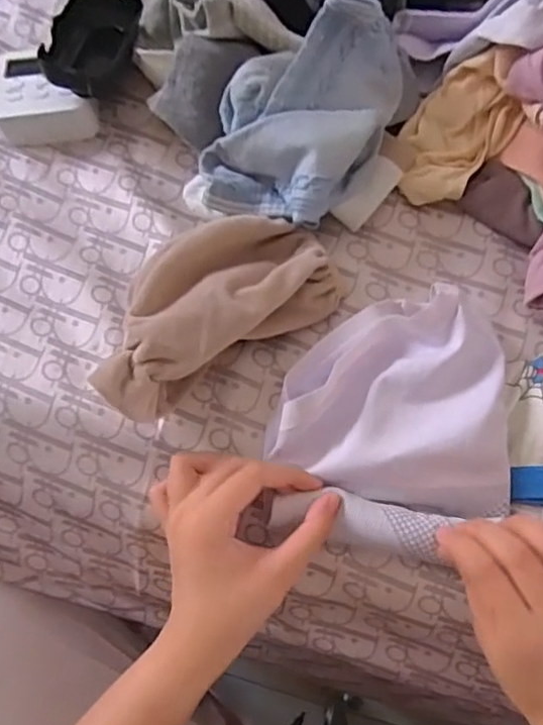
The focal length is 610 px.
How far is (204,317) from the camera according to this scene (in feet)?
1.258

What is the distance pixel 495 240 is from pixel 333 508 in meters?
0.231

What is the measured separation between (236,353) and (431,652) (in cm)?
25.3

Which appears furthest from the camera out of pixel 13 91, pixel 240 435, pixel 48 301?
pixel 13 91

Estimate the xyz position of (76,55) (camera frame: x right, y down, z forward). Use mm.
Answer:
(-144, -225, 513)

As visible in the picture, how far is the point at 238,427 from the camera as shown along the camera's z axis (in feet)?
1.347

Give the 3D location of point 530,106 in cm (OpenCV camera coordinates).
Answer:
(17.7, -17.1, 43.5)

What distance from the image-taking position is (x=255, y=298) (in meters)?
0.399

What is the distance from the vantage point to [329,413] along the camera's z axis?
0.407 m

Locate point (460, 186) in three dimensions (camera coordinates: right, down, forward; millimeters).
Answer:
(136, -123, 453)

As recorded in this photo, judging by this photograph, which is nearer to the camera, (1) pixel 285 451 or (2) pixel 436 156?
(1) pixel 285 451

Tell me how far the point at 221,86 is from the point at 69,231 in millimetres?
148

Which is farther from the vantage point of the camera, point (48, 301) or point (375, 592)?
point (48, 301)

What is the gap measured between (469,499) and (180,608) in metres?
0.192

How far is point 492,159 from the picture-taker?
46.3cm

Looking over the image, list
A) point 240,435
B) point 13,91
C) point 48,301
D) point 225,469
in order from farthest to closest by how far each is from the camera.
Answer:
point 13,91
point 48,301
point 240,435
point 225,469

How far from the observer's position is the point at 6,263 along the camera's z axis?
0.473 meters

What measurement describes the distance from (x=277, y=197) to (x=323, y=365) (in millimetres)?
128

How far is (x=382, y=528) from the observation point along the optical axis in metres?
0.364

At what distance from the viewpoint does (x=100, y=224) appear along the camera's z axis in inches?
18.96

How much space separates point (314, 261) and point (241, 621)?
23.6cm

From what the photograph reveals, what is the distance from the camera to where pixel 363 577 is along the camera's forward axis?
389mm

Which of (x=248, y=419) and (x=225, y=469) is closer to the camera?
(x=225, y=469)
